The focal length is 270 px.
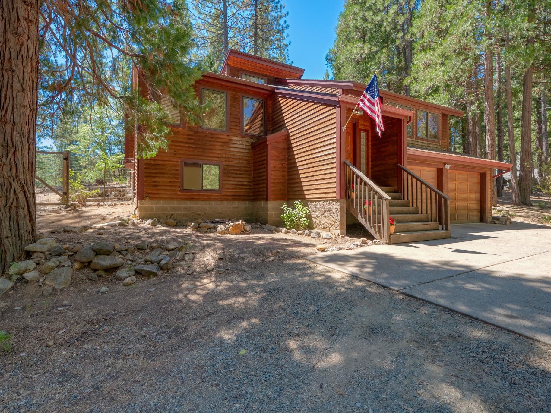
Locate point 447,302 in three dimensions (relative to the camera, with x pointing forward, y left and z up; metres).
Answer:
(2.85, -1.85, -1.03)

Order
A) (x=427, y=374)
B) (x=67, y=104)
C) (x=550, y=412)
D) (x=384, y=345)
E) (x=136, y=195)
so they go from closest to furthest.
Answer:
(x=550, y=412), (x=427, y=374), (x=384, y=345), (x=67, y=104), (x=136, y=195)

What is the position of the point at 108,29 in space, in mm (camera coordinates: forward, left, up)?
(5619, 3453, 3665)

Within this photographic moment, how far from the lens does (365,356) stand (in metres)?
2.05

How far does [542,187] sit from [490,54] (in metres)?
6.91

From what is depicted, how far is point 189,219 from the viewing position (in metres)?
9.37

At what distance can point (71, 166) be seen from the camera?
31.6 meters

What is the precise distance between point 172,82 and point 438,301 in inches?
228

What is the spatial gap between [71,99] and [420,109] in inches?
541

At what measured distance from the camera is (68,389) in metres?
1.88

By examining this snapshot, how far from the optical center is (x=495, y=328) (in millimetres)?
2307

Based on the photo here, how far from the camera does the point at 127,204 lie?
14338 millimetres

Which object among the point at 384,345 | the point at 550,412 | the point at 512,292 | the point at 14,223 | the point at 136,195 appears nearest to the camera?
the point at 550,412

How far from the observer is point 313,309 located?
294cm

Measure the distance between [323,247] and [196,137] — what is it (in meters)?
6.39

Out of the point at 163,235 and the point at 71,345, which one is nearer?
the point at 71,345

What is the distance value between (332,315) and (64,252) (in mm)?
4378

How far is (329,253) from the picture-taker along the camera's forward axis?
5.46 metres

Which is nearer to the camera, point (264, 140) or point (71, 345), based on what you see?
point (71, 345)

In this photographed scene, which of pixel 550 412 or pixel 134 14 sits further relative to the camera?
pixel 134 14

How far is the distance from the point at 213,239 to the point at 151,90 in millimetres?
3762

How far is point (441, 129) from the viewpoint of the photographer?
529 inches

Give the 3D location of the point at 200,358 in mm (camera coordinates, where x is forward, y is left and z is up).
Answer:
(2166, 600, -1227)
